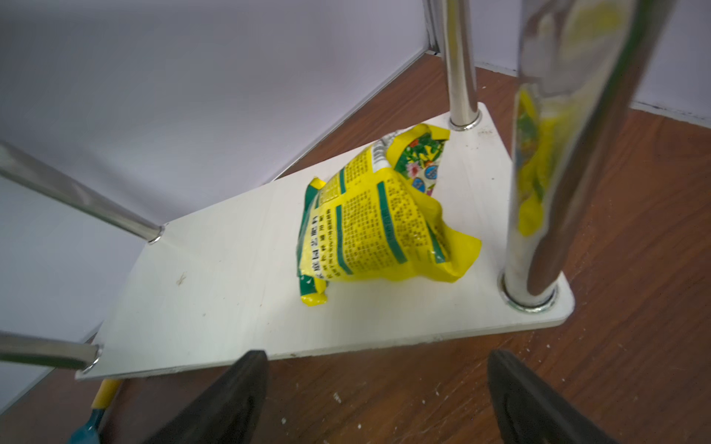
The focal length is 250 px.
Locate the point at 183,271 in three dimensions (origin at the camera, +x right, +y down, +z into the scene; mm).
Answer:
(-221, 56, 307)

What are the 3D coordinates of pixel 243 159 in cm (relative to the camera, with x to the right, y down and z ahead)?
(-19.2, -9.6, 40.2)

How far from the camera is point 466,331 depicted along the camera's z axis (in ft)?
0.514

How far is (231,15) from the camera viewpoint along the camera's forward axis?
1.006 feet

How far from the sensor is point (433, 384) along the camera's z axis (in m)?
0.197

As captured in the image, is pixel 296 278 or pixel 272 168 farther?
pixel 272 168

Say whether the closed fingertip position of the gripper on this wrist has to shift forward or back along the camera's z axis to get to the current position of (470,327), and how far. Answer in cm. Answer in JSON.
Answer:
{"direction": "forward", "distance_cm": 6.2}

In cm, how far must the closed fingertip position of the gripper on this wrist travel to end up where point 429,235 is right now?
7.2

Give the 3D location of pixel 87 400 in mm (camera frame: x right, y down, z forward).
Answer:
(-409, 246, 370)

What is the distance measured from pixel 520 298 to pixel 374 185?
10.7 cm

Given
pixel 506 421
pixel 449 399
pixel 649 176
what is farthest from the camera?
pixel 649 176

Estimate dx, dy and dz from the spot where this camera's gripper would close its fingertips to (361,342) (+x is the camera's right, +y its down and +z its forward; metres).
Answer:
(-0.005, 0.029, 0.085)

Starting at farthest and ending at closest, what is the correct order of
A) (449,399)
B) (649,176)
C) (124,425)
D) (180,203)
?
(180,203)
(124,425)
(649,176)
(449,399)

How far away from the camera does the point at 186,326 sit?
0.845 feet

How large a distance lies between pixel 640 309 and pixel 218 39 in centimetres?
48.6

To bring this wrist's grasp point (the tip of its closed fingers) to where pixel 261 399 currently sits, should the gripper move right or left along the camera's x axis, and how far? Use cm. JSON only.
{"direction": "left", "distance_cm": 4.1}

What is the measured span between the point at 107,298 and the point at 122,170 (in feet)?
0.731

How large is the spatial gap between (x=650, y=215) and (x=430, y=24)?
0.406m

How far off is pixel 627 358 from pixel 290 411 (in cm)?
26.5

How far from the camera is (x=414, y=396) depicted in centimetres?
19.9

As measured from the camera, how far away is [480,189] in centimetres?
20.3

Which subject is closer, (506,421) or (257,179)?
(506,421)

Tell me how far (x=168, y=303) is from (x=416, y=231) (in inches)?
12.01

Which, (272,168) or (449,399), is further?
(272,168)

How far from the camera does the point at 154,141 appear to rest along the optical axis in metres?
0.339

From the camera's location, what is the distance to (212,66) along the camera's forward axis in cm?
32.3

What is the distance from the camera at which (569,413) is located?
0.209ft
